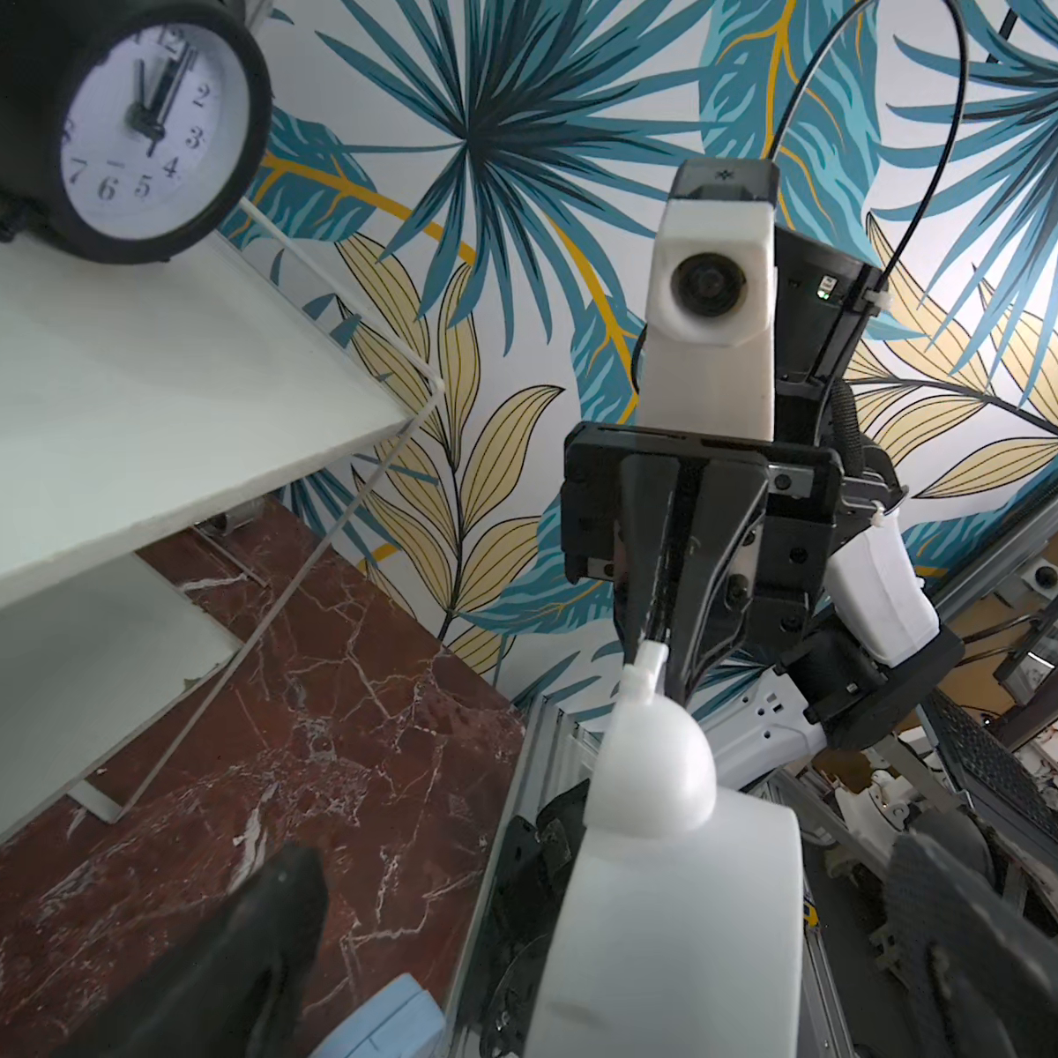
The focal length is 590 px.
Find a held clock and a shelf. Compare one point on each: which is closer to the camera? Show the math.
Held clock: pixel (676, 917), depth: about 10.1 cm
Shelf: pixel (35, 411), depth: about 14.3 cm
Compare the depths: 10.1 < 14.3
Closer: held clock
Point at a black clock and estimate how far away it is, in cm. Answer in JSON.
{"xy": [117, 120], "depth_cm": 18.0}
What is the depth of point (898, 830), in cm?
126.8
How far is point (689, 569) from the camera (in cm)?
16.7
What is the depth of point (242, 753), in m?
0.485
